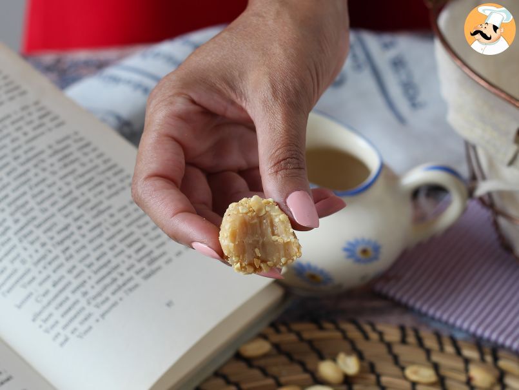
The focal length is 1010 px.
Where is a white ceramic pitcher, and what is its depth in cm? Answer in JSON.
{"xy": [367, 217], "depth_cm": 56.8}
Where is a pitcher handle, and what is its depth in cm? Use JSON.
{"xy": [443, 182], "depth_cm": 58.0}
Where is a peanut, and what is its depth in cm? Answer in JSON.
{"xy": [420, 374], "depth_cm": 56.0}
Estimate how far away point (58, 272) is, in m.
0.55
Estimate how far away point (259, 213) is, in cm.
46.3
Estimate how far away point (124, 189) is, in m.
0.60
